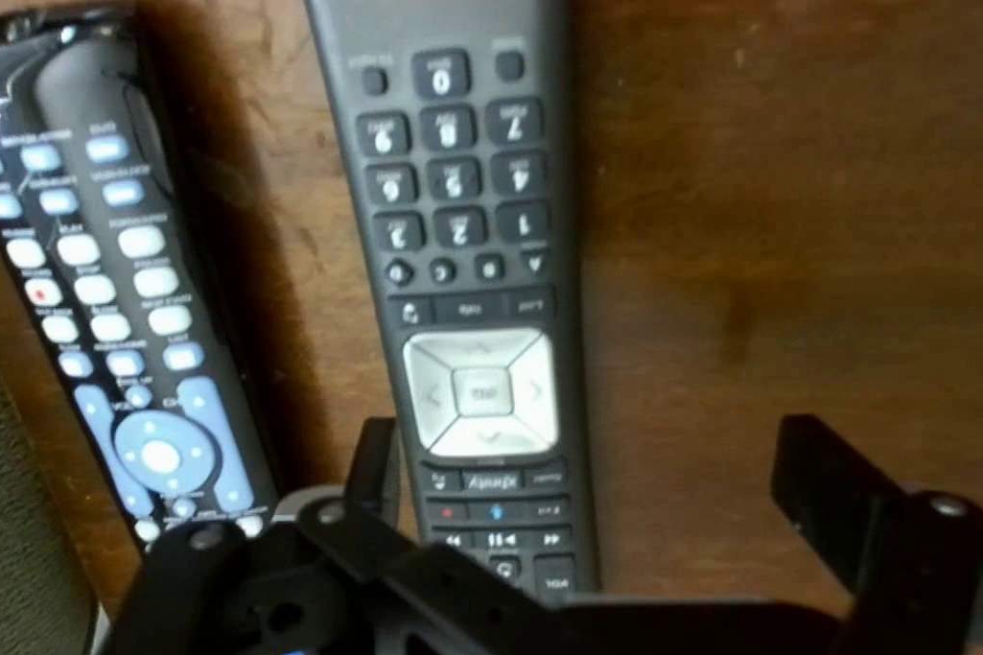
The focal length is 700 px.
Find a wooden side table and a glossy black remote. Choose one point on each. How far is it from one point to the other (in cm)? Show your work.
Wooden side table: pixel (799, 241), depth: about 16.3 cm
Glossy black remote: pixel (100, 259), depth: about 15.7 cm
Difference across the image: about 15.9 cm
Depth difference = 16.3 - 15.7 = 0.6 cm
Straight-line distance = sqrt(difference across the image^2 + depth difference^2) = sqrt(15.9^2 + 0.6^2) = 15.9 cm
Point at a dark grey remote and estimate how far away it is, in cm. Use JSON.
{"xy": [482, 393], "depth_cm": 16.3}
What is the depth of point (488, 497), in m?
0.177
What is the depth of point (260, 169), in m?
0.170
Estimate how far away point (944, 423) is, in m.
0.182
